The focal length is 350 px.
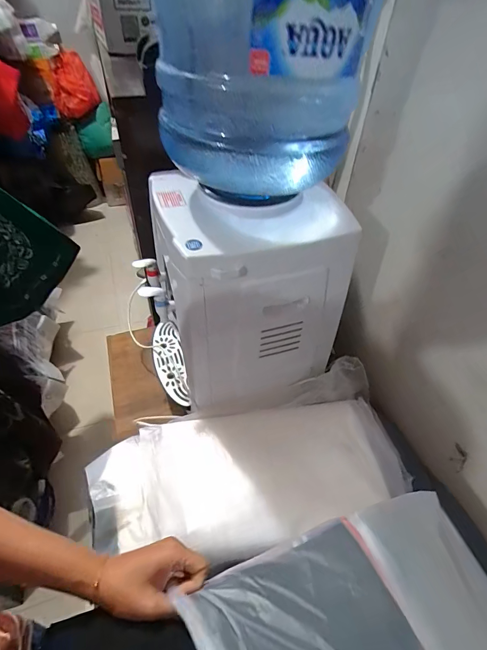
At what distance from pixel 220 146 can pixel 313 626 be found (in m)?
0.503

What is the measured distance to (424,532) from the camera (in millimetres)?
435

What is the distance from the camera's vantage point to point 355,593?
34.3 centimetres

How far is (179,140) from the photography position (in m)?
0.453

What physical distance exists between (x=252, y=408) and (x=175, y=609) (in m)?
0.366

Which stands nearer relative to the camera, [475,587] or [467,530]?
[475,587]

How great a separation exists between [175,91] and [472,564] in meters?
0.691

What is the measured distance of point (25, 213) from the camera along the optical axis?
3.451 ft

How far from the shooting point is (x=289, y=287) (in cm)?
52.9

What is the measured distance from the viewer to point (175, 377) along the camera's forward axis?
2.491 feet

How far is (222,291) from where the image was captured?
0.494 meters

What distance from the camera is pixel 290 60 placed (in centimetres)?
36.3

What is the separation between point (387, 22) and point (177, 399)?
2.427 feet

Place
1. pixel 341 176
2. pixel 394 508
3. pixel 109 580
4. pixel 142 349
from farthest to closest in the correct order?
pixel 142 349, pixel 341 176, pixel 394 508, pixel 109 580

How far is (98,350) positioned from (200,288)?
177.7cm

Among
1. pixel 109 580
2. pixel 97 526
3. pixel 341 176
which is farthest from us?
pixel 341 176

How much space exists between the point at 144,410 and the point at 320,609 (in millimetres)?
538

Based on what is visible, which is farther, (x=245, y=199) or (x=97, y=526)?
(x=97, y=526)

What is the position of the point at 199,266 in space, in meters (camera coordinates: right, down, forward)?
(-0.057, -0.077, 0.462)

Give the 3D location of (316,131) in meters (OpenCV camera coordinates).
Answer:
(0.092, -0.242, 0.441)

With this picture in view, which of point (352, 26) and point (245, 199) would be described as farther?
point (245, 199)

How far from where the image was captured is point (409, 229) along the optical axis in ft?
2.017

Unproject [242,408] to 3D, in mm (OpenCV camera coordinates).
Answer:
(-3, 159, 671)
